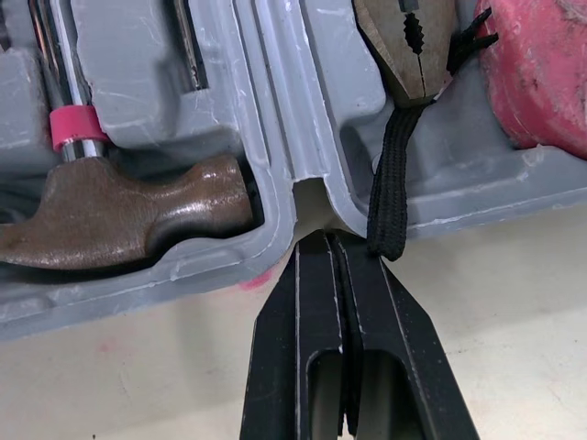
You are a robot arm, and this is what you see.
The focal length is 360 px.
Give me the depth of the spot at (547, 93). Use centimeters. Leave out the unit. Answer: 8.5
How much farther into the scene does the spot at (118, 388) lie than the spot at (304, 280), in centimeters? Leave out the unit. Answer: 2.4
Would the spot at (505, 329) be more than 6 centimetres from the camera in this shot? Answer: Yes.
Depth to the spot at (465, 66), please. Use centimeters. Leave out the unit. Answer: 9.8
